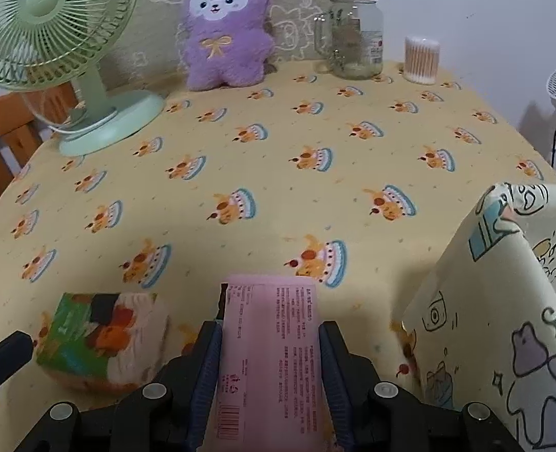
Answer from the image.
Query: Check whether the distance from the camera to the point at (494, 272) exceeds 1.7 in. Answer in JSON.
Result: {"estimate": true}
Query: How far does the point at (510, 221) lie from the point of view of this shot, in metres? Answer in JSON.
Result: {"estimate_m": 0.069}
